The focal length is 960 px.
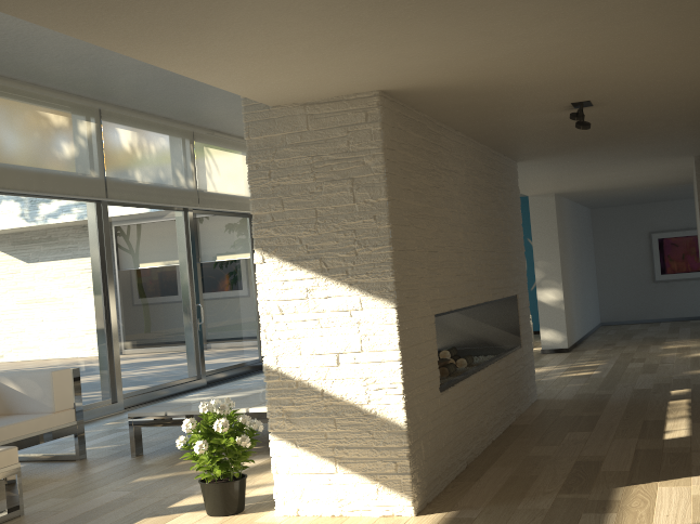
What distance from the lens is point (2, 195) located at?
8.04m

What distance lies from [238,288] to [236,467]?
786 cm

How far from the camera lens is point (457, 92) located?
4623 millimetres

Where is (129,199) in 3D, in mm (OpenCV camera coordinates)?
(-2239, -632, 9749)

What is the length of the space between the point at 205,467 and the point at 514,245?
11.8 feet

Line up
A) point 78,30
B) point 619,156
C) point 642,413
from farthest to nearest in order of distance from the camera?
point 619,156
point 642,413
point 78,30

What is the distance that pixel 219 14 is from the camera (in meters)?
2.99

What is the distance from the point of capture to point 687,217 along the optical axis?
15512mm

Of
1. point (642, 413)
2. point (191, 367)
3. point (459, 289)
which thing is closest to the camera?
point (459, 289)

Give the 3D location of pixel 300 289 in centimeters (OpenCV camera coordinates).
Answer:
(-23, 13, 453)

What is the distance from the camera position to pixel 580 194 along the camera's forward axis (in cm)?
1233

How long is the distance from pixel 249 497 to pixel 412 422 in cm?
114

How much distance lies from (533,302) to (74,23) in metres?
12.9

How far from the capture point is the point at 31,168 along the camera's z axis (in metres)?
8.33

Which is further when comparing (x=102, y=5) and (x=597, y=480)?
(x=597, y=480)

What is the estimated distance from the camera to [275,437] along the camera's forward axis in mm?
4586

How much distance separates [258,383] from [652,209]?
7898 millimetres

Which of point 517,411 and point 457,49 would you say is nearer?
point 457,49

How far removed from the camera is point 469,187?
6.07m

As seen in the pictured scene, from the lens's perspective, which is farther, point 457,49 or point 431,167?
point 431,167

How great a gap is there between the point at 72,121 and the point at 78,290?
158 centimetres

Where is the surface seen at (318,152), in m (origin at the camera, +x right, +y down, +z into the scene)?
(-0.15, -0.51, 4.50)

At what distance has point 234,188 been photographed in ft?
39.6
